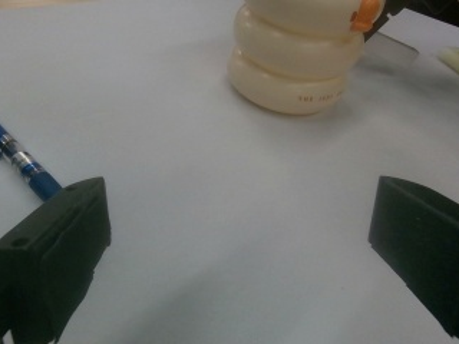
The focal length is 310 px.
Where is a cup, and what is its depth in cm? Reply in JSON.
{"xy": [296, 60], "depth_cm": 21.6}
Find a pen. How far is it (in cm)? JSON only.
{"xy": [13, 151], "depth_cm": 18.1}
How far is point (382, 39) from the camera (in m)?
0.320
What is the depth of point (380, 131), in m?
0.257
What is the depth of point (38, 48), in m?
0.283
